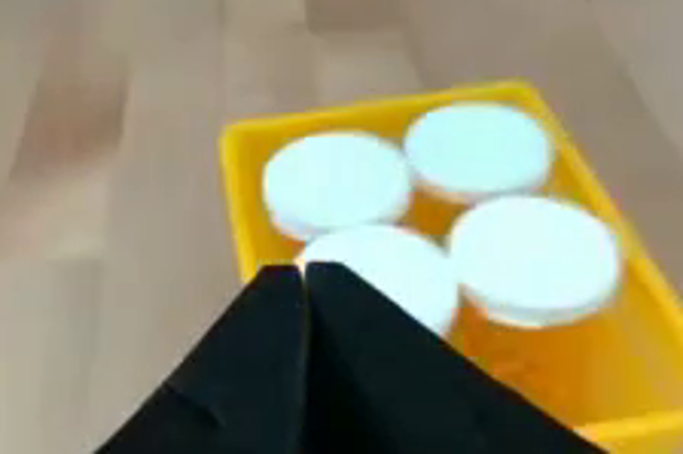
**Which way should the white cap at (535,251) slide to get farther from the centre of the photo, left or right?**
right

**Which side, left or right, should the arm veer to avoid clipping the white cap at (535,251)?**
left

